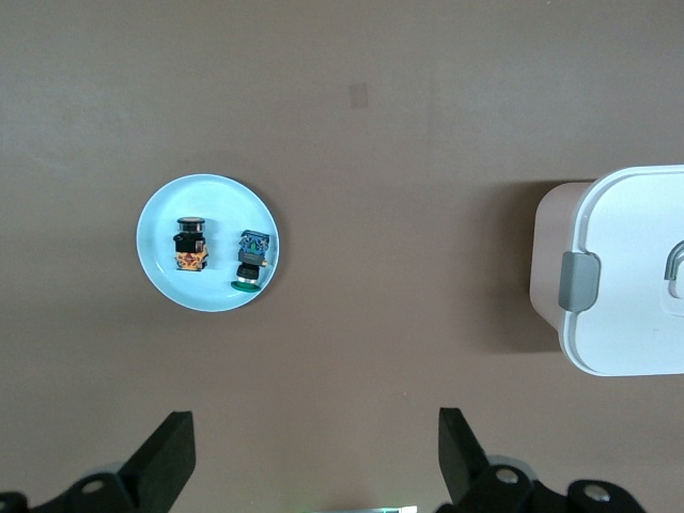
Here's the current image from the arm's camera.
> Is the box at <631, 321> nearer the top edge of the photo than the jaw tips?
Yes.
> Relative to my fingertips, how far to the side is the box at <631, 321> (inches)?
Right 12.7in.
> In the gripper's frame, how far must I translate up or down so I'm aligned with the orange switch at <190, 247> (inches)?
Up 1.9in.
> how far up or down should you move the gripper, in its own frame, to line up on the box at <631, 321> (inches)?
Down 1.1in.
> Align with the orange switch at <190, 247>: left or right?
Left.
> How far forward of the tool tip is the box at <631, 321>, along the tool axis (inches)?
11.2in.
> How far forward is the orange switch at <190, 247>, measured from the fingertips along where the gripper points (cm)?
37.2cm.
